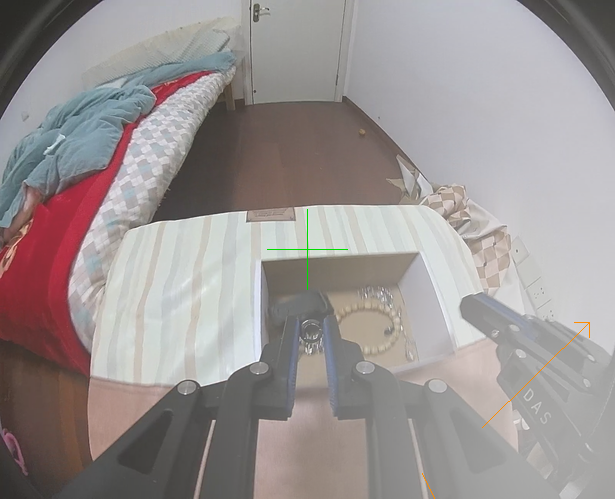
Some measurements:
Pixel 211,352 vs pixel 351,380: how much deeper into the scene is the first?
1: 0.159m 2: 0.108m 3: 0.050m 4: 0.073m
1
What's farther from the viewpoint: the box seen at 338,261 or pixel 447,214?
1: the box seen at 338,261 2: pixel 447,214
2
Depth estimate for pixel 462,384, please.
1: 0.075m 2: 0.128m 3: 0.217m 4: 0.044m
3
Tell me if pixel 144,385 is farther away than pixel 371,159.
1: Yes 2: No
2
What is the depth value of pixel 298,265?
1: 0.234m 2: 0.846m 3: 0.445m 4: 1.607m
1
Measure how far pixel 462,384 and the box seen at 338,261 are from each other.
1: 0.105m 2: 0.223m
2
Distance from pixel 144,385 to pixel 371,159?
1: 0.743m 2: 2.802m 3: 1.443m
3
